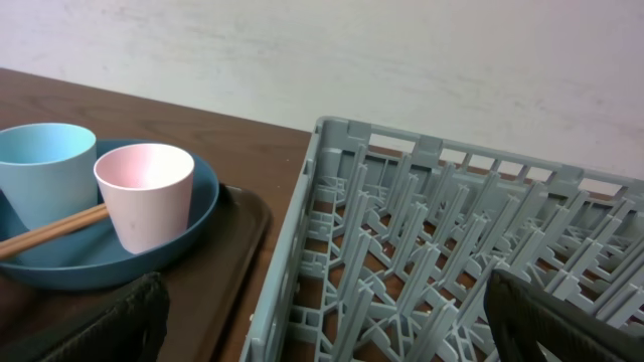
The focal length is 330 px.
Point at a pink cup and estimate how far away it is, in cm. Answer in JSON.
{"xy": [144, 171], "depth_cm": 30.6}
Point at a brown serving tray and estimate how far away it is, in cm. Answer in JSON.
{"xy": [204, 276], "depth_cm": 29.3}
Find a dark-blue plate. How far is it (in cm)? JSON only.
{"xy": [104, 265], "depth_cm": 23.1}
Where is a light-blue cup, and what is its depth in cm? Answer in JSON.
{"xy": [47, 150], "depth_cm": 29.9}
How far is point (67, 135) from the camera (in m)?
0.302
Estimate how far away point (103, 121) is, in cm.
52.6
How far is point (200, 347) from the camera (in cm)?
23.8
